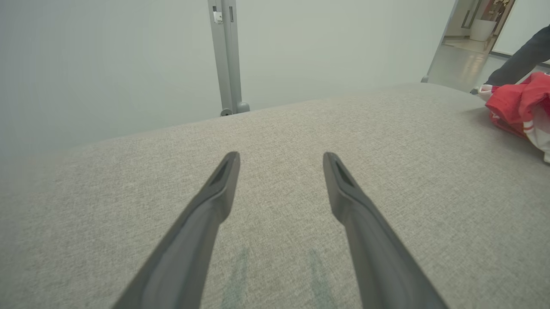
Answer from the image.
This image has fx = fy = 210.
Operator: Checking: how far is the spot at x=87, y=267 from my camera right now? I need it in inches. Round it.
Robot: 5 inches.
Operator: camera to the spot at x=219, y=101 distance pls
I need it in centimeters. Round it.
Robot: 61 centimeters.
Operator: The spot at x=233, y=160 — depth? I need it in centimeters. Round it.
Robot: 9 centimeters.
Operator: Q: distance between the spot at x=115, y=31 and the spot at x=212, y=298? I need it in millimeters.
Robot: 541 millimeters.
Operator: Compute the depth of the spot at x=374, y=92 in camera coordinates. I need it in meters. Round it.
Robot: 0.44 meters.
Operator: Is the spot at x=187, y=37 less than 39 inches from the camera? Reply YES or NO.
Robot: YES.
